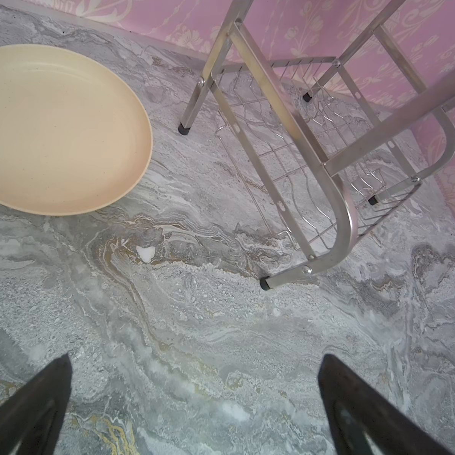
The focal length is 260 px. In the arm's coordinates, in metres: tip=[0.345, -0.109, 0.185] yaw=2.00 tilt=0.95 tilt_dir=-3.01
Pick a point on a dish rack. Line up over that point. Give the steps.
Dish rack: pixel (330, 195)
Going straight down, the gripper lands at: (121, 355)
Offset right in the picture ≈ 0.136 m
Offset up in the picture ≈ 0.114 m
Picture right, in the arm's axes = (cos(yaw), sin(yaw)) = (cos(2.00), sin(2.00)) = (-0.416, 0.909)
Picture up, in the arm's axes = (-sin(yaw), cos(yaw)) = (-0.909, -0.416)
Move = offset right × picture right + offset up × picture up = 0.136 × (-0.416, 0.909) + 0.114 × (-0.909, -0.416) = (-0.160, 0.076) m
Target = tip + move = (0.345, -0.109) + (-0.160, 0.076) = (0.185, -0.033) m
Distance to move = √((-0.160)² + 0.076²) = 0.177 m
Lined up to begin with (within 0.02 m)? 0.177 ≥ 0.02, so no
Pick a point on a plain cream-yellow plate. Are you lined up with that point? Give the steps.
Plain cream-yellow plate: pixel (42, 124)
Going straight down, the gripper lands at: (121, 355)
Offset right in the picture ≈ -0.111 m
Offset up in the picture ≈ 0.218 m
Picture right, in the arm's axes = (cos(yaw), sin(yaw)) = (cos(2.00), sin(2.00)) = (-0.416, 0.909)
Picture up, in the arm's axes = (-sin(yaw), cos(yaw)) = (-0.909, -0.416)
Move = offset right × picture right + offset up × picture up = -0.111 × (-0.416, 0.909) + 0.218 × (-0.909, -0.416) = (-0.152, -0.192) m
Target = tip + move = (0.345, -0.109) + (-0.152, -0.192) = (0.193, -0.301) m
Distance to move = √((-0.152)² + (-0.192)²) = 0.245 m
Lined up (within 0.02 m)? 0.245 ≥ 0.02, so no
